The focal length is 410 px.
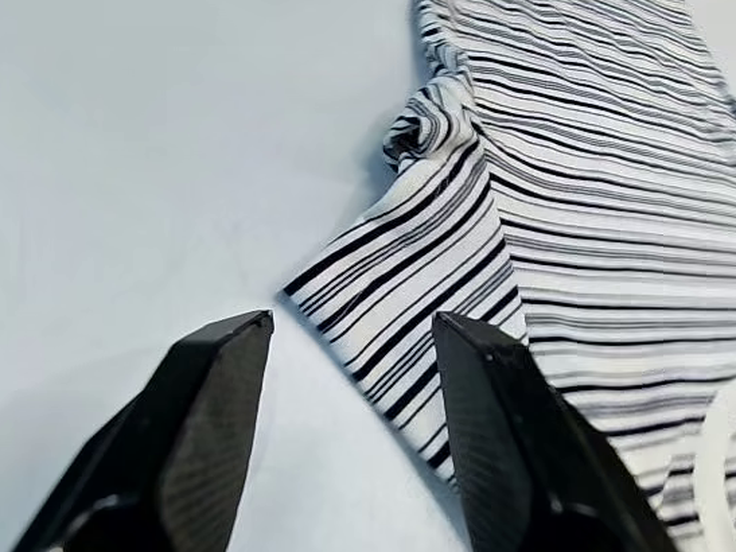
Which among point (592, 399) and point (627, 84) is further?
point (627, 84)

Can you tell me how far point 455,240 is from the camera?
0.18 metres

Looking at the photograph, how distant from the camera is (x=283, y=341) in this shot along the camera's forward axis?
0.483 feet

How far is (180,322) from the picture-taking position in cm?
13.9

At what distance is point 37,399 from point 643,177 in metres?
0.32

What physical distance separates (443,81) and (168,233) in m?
0.15

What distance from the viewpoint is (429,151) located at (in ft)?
0.61

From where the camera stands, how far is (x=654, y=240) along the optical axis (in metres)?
0.24

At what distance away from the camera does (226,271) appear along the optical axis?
0.15 metres

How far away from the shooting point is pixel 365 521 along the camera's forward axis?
0.431 feet

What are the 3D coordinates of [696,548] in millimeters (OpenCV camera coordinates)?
(139, 115, 164)

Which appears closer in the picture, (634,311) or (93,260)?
(93,260)

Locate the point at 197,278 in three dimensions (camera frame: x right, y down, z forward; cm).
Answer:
(-6.2, 0.1, 14.7)

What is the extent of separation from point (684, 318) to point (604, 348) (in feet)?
0.21

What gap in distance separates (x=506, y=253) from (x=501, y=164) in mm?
54

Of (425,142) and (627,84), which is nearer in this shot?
(425,142)

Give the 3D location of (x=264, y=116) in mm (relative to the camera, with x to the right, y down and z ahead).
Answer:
(-46, -70, 185)

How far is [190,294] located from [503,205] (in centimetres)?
15.1

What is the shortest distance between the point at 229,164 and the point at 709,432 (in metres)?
0.25

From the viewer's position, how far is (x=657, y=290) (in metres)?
0.22

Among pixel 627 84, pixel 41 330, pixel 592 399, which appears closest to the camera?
pixel 41 330

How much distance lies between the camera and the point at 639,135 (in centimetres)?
27.6

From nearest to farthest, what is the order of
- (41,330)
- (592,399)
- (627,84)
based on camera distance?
(41,330)
(592,399)
(627,84)
